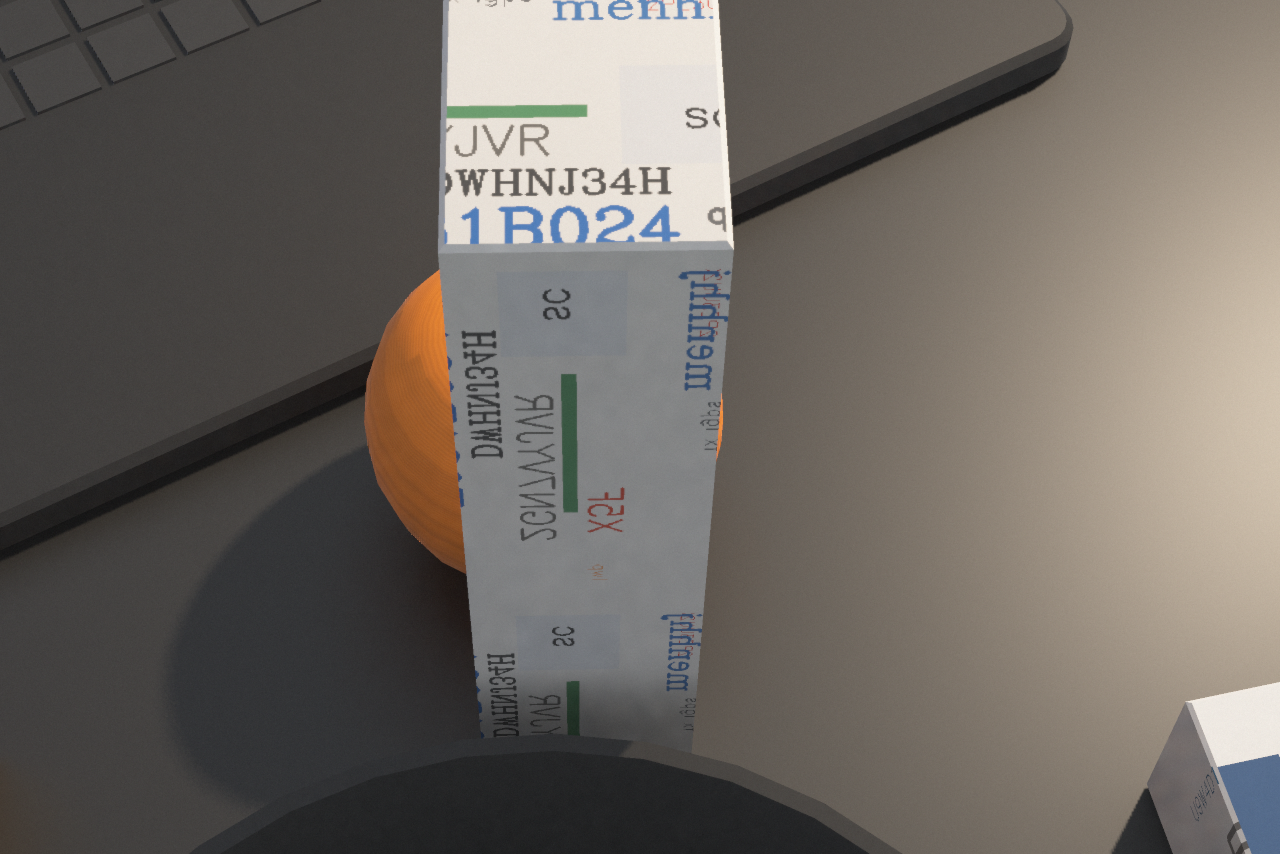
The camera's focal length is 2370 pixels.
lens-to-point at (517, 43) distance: 30.8 cm.
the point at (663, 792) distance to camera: 38.4 cm.
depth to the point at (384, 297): 52.6 cm.
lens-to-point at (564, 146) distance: 29.9 cm.
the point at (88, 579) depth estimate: 50.0 cm.
